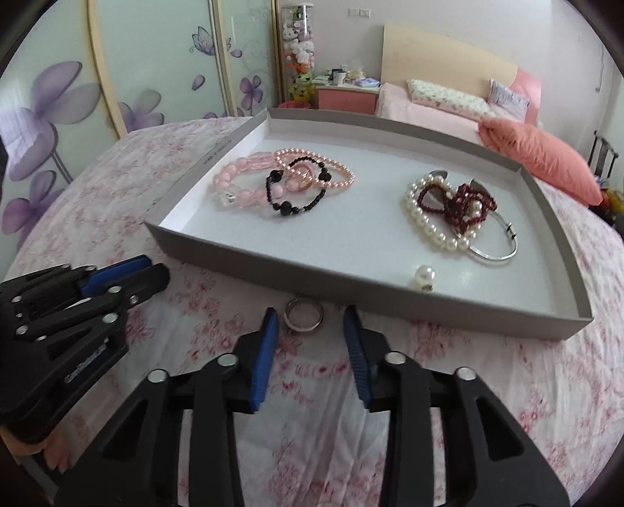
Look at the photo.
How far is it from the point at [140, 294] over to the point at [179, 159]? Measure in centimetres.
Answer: ~21.4 cm
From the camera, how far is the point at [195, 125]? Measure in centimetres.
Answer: That's 33.2 cm.
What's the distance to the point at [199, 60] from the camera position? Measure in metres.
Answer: Somewhere near 0.867 m.
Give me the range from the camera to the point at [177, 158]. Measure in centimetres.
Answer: 25.7 cm, roughly.
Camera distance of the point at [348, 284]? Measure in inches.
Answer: Around 4.3 in.
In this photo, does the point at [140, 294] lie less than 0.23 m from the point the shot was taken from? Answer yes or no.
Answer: Yes
